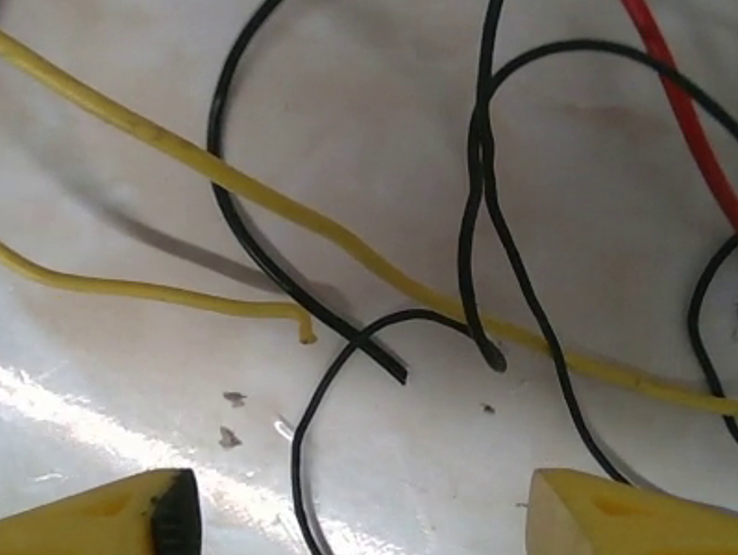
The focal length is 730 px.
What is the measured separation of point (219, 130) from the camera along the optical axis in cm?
14.1

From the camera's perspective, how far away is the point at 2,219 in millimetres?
148

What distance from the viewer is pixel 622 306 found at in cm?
14.0

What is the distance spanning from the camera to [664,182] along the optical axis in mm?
136

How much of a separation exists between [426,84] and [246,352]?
64 mm

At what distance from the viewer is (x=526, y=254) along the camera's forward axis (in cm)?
14.0

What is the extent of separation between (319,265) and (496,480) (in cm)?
5.5

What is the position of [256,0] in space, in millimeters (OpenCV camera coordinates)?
(-22, -54, 137)

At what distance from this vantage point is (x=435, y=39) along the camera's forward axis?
136mm

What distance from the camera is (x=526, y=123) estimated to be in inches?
5.38

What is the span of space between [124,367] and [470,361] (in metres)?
0.07

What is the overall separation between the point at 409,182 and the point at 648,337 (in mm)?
54

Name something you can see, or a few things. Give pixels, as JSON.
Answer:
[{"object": "red cable", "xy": [635, 19]}]

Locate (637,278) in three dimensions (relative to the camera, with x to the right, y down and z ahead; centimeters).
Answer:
(5.1, 0.0, 13.9)

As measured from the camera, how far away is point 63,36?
0.14 meters
